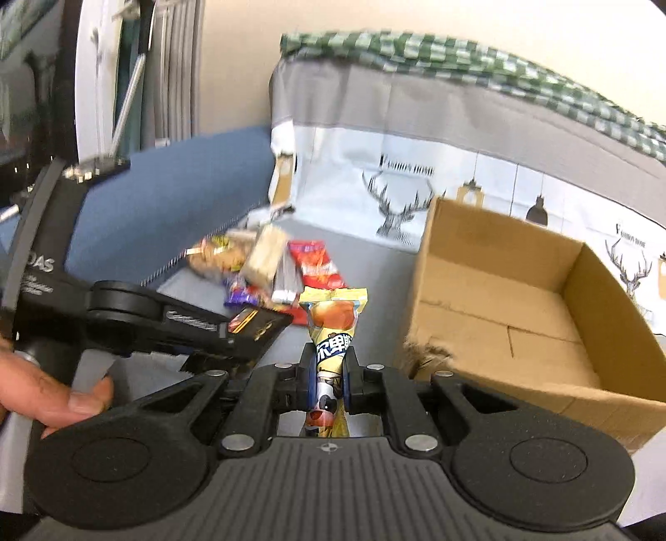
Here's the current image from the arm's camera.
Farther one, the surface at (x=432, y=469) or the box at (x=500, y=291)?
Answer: the box at (x=500, y=291)
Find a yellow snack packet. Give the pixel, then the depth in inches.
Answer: (x=333, y=329), 5.5 inches
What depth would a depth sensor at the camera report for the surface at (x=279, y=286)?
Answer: about 16.1 inches
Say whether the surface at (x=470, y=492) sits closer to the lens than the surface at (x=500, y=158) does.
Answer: yes
